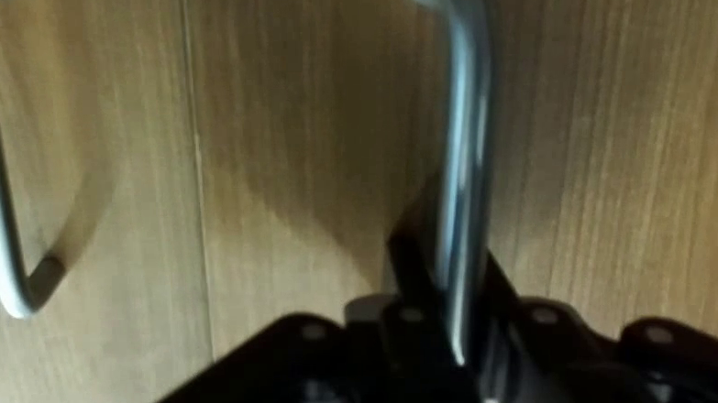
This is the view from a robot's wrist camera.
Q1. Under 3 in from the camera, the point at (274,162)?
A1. No

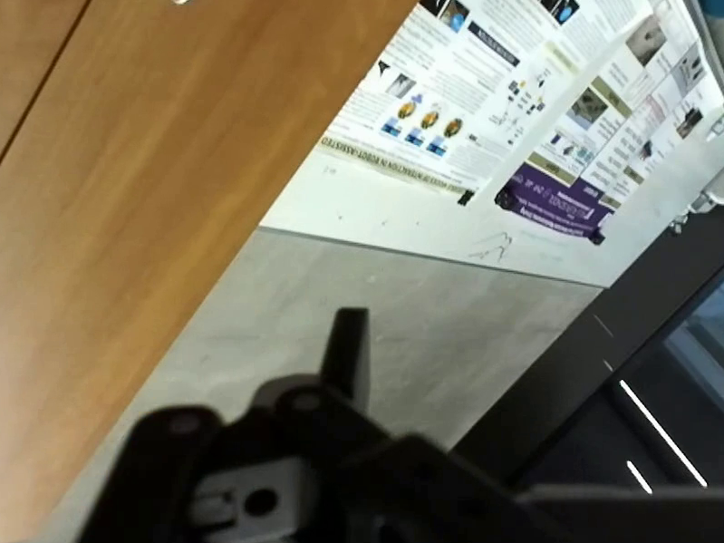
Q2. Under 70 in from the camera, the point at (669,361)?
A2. No

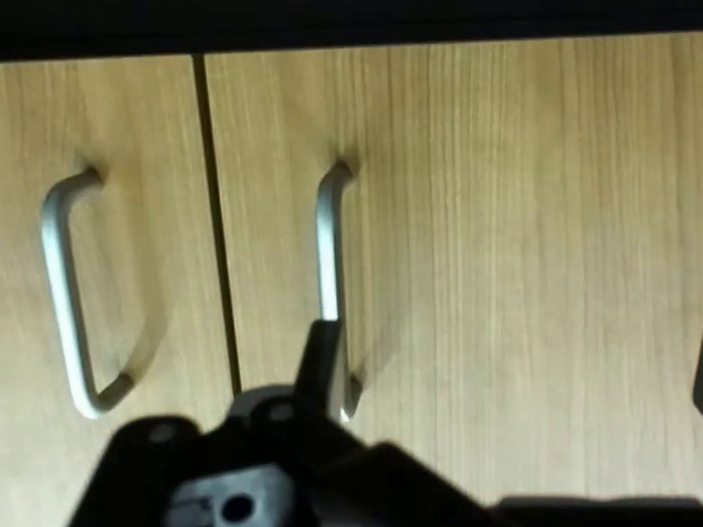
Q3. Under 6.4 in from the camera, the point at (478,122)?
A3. No

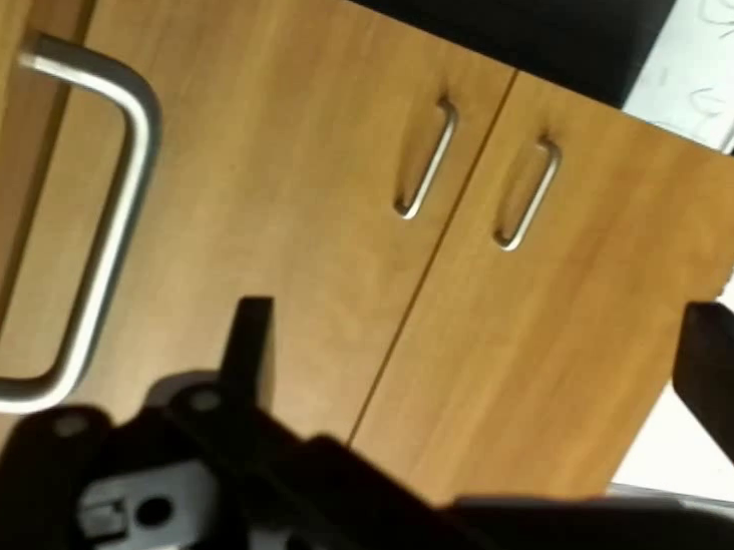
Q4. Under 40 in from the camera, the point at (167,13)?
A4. Yes

